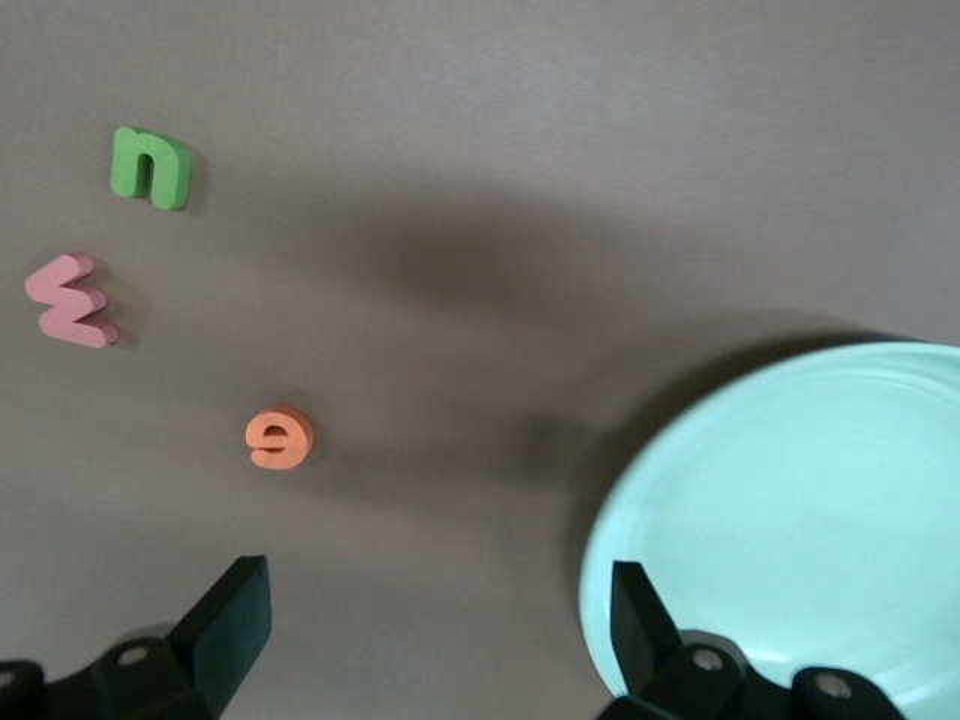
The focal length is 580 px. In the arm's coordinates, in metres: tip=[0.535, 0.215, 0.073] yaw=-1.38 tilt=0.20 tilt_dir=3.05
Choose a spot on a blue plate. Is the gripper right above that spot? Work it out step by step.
Blue plate: at (788, 516)
Going straight down, the gripper lands at: (465, 451)
Gap right in the picture ≈ 0.130 m
Gap up in the picture ≈ -0.025 m
Picture right, in the arm's axes = (cos(yaw), sin(yaw)) = (cos(-1.38), sin(-1.38)) = (0.190, -0.982)
Picture up, in the arm's axes = (-sin(yaw), cos(yaw)) = (0.982, 0.190)
Move = gap right × picture right + gap up × picture up = 0.130 × (0.190, -0.982) + (-0.025) × (0.982, 0.190) = (0.000, -0.132) m
Target = tip + move = (0.535, 0.215) + (0.000, -0.132) = (0.535, 0.083) m
Distance to move = √(0.000² + (-0.132)²) = 0.132 m
Lined up (within 0.02 m)? 0.132 ≥ 0.02, so no
